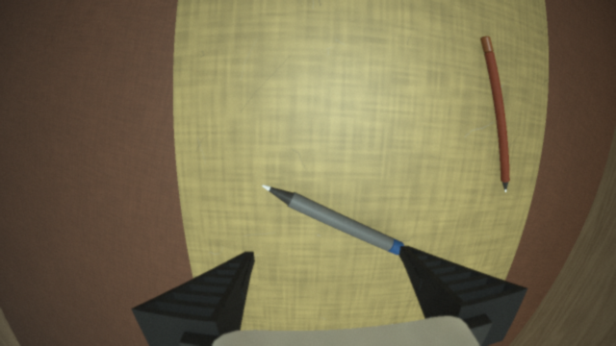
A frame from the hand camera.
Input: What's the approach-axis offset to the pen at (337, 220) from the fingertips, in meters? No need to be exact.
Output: Still 0.03 meters.
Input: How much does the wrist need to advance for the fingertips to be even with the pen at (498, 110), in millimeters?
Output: That'd be 38 millimeters.
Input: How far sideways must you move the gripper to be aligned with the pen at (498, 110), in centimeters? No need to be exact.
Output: I'd say 12 centimeters to the right.
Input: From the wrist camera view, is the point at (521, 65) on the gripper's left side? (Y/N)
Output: N
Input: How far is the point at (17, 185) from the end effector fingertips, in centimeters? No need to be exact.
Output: Around 30 centimeters, I'd say.
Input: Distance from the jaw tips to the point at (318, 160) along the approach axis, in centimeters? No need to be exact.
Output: 4 centimeters along the approach axis.
